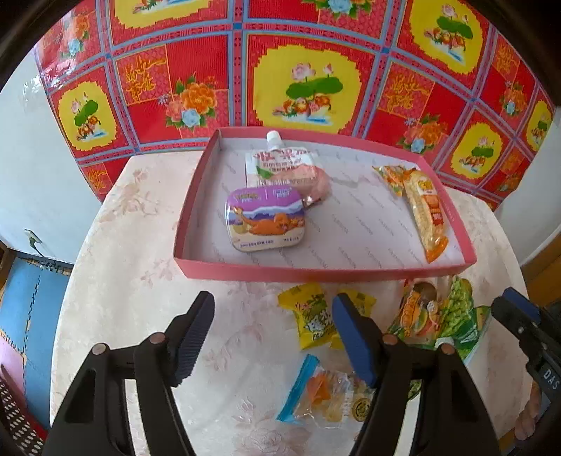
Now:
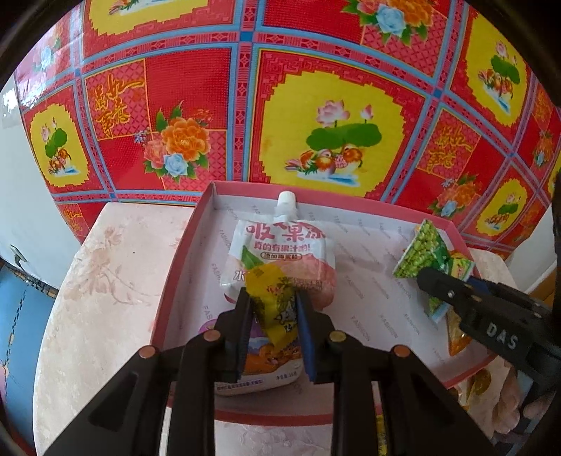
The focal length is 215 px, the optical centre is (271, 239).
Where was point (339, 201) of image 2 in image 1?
[317, 137]
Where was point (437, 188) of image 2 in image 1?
[401, 126]
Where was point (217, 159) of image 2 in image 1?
[222, 110]
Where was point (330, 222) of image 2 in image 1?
[312, 154]
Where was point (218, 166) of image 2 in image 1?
[223, 116]
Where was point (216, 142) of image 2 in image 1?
[221, 98]
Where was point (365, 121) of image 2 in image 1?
[328, 75]
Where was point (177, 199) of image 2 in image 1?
[192, 145]
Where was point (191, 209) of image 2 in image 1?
[202, 150]
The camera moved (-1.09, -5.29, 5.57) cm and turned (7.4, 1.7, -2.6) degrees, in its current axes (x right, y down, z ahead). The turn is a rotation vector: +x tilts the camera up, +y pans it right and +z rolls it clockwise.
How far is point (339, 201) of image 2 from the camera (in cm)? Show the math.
In image 1: (317, 137)
Lens distortion: too large to triangulate
Depth ≈ 19.0 cm
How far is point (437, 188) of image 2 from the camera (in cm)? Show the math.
In image 1: (401, 126)
Lens distortion: too large to triangulate
Depth ≈ 16.8 cm
